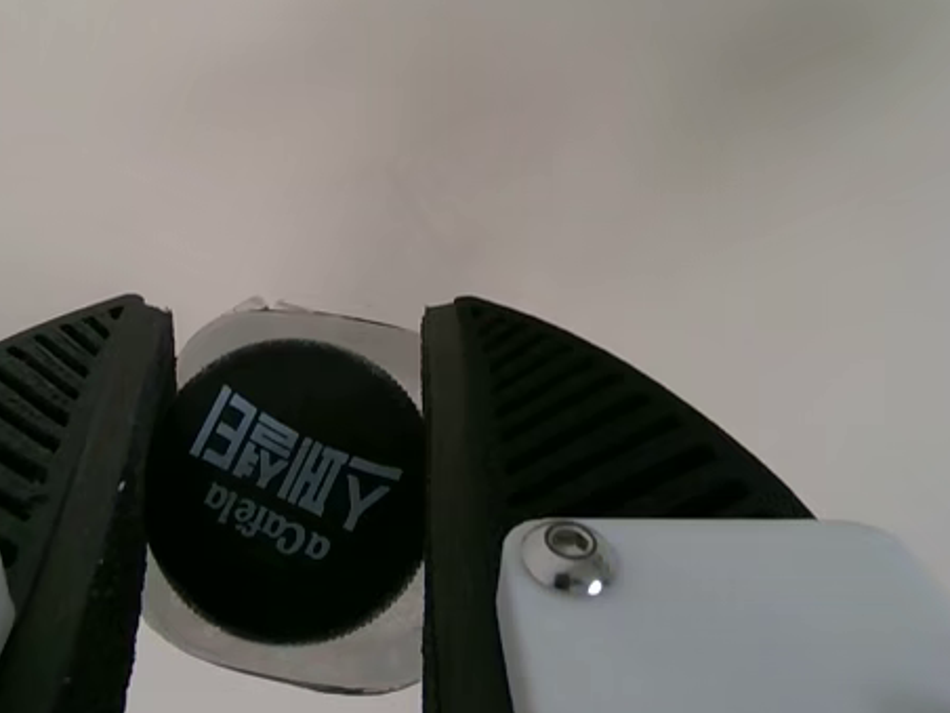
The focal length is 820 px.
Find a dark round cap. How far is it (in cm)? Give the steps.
Pixel: (286, 455)
Edges: (284, 341), (284, 642)
Size in the image = 642 - 341 = 301 px
Physical size: about 3.8 cm
Depth = focal length * physical size / size in the image = 820 * 3.8 / 301 = 10.4 cm
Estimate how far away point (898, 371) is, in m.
0.357
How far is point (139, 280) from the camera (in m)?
0.362
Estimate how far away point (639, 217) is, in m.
0.380
